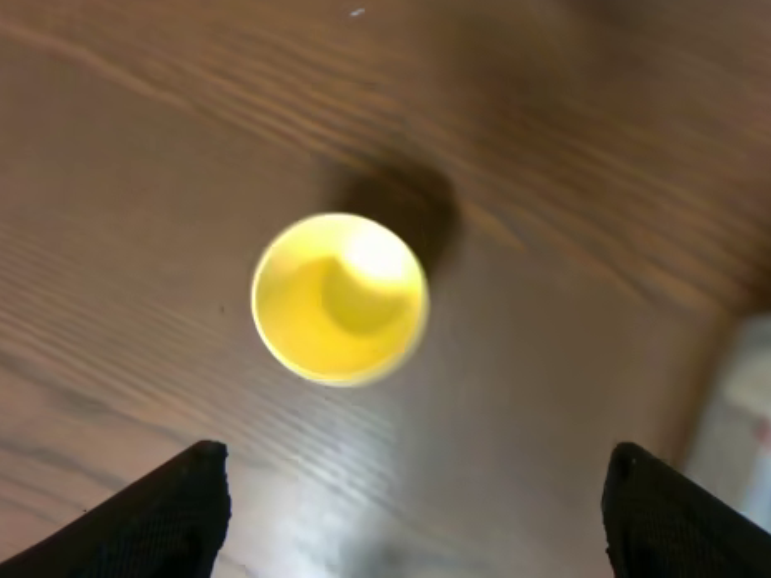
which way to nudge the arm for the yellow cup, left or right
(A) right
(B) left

(B) left

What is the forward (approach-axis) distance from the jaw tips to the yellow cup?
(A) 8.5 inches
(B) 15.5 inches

(A) 8.5 inches

